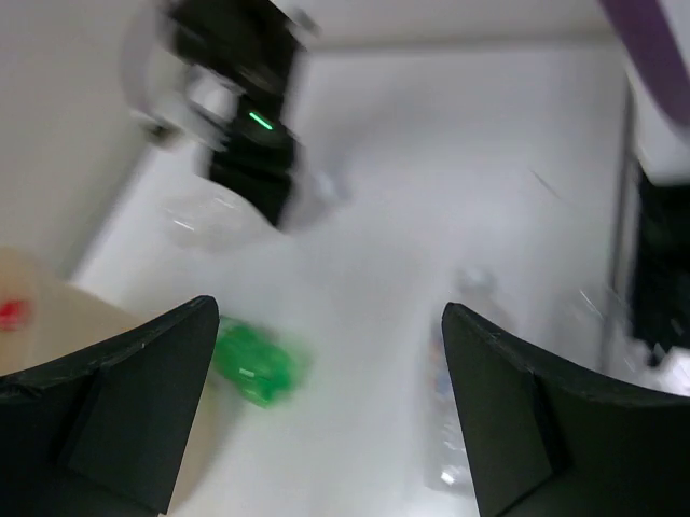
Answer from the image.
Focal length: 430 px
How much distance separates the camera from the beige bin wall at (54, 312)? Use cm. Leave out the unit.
29.5
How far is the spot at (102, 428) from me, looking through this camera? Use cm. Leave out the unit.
8.2
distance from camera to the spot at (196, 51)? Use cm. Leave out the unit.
36.5
